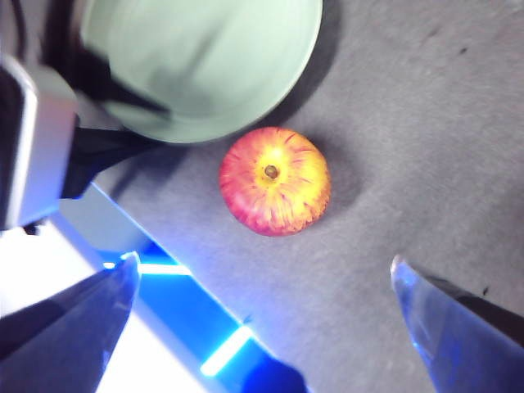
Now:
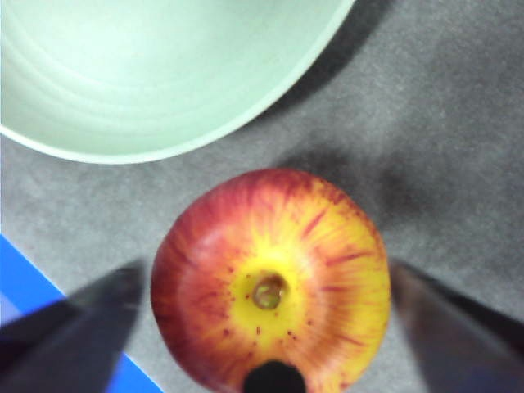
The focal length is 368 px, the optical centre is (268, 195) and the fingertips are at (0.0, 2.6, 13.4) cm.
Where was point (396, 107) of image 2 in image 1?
[335, 114]
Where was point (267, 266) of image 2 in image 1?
[271, 162]
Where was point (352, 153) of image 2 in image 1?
[315, 137]
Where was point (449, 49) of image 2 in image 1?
[358, 85]
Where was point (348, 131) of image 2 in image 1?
[313, 126]
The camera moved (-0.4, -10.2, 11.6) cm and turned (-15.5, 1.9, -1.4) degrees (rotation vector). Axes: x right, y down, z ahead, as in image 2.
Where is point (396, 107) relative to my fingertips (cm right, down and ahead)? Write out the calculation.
Same point in image 1: (335, 114)
Lens distortion: small
Corrected for the turn = (335, 114) rotated by (15.5, -1.9, 1.4) degrees = (332, 3)
Shift in y = 3 - 107 = -104 px
Pixels from centre = 3 - 195 = -192 px
Depth = (focal length * move down - pixels from centre * move ahead) / shift = (368 * (-10.2) - (-192) * 11.6) / (-104) = (-3753.6 - (-2227.2)) / (-104) = -1526.4 / (-104) = 14.7 cm
Right of the camera = (x - centre x) * depth / focal length = (396 - 268) * 14.7 / 368 = 5.1 cm
Down from the camera = (y - centre y) * depth / focal length = (107 - 195) * 14.7 / 368 = -3.5 cm
Offset = (right, down, depth) - fingertips = (5.1, -3.5, 14.7) - (0.0, 2.6, 13.4) = (5.1, -6.1, 1.3) cm
If I closed now, would that point be between the fingertips? no
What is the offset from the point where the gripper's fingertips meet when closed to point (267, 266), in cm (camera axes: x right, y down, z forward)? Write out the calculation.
Same point in image 1: (271, 162)
Lens distortion: small
Corrected for the turn = (271, 162) rotated by (15.5, -1.9, 1.4) degrees = (261, 56)
Shift in y = 56 - 266 = -210 px
Pixels from centre = 56 - 195 = -139 px
Depth = (focal length * move down - pixels from centre * move ahead) / shift = (368 * (-10.2) - (-139) * 11.6) / (-210) = (-3753.6 - (-1612.4)) / (-210) = -2141.2 / (-210) = 10.2 cm
Right of the camera = (x - centre x) * depth / focal length = (267 - 268) * 10.2 / 368 = 0.0 cm
Down from the camera = (y - centre y) * depth / focal length = (266 - 195) * 10.2 / 368 = 2.0 cm
Offset = (right, down, depth) - fingertips = (0.0, 2.0, 10.2) - (0.0, 2.6, 13.4) = (0.0, -0.6, -3.2) cm
If I closed now, would that point be between the fingertips? maybe
